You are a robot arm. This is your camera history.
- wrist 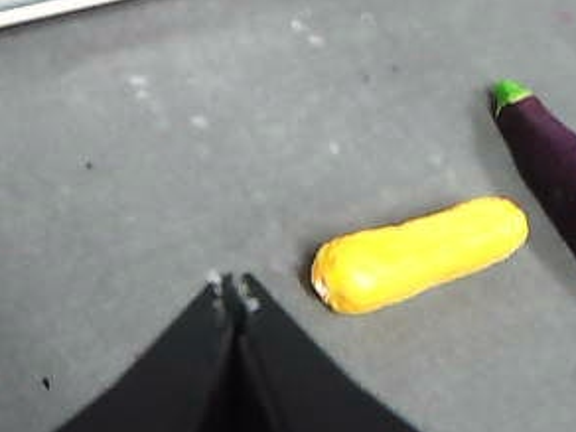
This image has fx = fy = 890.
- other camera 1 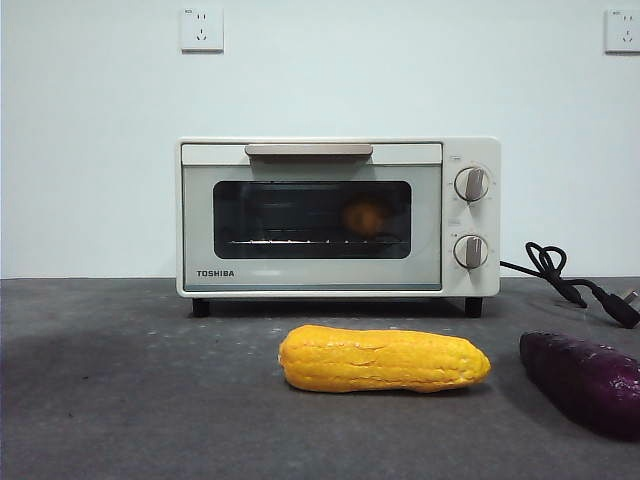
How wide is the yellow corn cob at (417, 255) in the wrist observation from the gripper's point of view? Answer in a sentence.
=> The real-world width of the yellow corn cob at (417, 255) in the wrist observation is close to 0.036 m.
